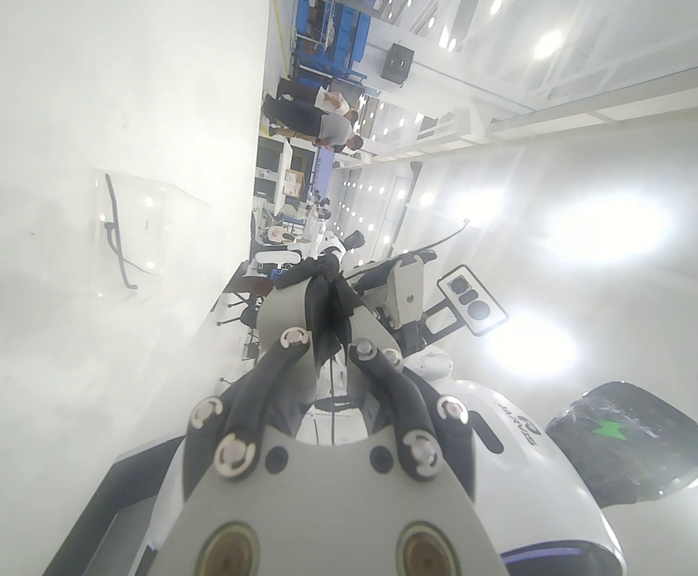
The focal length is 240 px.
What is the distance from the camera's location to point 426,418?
0.220ft

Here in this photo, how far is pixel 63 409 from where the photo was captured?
0.165 m

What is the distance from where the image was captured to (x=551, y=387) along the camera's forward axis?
339.1 cm

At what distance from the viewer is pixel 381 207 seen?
6691 mm

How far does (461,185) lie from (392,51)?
8.786ft

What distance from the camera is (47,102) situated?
4.92 inches

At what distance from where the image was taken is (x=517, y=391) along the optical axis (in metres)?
3.722

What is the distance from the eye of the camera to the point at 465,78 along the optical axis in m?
4.400

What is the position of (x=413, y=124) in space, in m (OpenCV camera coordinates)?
(1.826, -3.819, 5.751)

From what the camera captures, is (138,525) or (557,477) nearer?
(557,477)

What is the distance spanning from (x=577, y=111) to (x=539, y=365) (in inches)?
144.36

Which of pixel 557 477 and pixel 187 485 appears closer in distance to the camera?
pixel 187 485

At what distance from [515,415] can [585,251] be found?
428.1cm

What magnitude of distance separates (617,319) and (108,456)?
4582 mm

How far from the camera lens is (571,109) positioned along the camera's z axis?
138.66 inches

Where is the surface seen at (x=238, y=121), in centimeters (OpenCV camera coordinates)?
(-18.3, -30.8, 45.7)

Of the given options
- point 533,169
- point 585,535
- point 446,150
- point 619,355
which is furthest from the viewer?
point 446,150

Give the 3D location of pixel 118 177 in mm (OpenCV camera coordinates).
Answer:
(-162, -81, 181)

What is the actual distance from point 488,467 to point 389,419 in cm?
41.2

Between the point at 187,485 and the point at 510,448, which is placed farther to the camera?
the point at 510,448

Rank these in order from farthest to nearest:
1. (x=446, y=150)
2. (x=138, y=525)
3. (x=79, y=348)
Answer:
(x=446, y=150) > (x=138, y=525) > (x=79, y=348)

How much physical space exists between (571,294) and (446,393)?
4.195 meters

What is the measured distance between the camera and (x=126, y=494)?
0.482 meters
